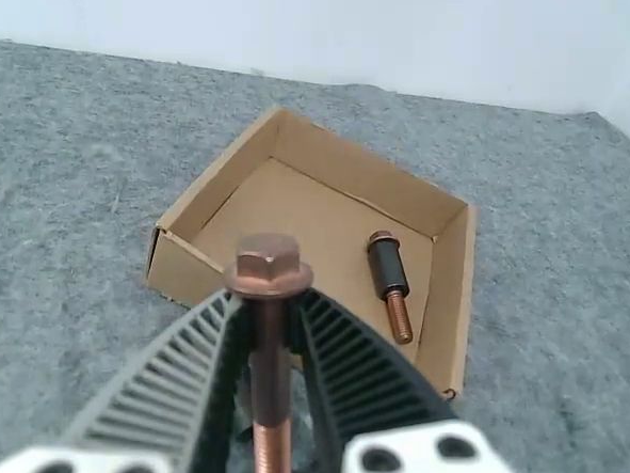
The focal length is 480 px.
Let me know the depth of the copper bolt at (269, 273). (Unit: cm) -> 11.2
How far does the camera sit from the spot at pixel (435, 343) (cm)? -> 25.9
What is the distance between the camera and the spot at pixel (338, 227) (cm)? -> 33.0
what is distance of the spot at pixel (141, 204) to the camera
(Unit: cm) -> 28.9
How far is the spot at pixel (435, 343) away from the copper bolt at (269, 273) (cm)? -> 17.2
